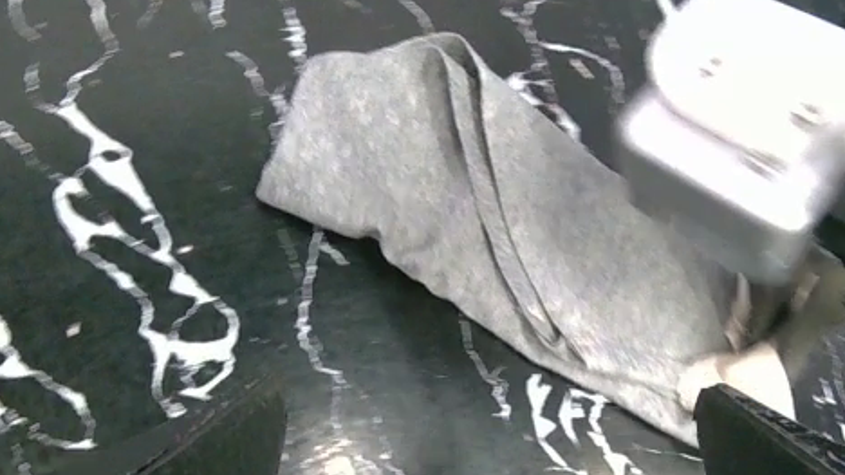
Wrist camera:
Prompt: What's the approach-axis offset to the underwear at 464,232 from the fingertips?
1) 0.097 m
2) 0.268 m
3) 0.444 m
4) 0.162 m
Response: 1)

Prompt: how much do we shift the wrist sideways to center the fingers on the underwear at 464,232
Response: 0.013 m to the left

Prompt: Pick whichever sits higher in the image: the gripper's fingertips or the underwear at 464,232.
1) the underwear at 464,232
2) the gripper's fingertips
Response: 1)

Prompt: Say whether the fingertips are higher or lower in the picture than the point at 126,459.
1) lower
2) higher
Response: 2)

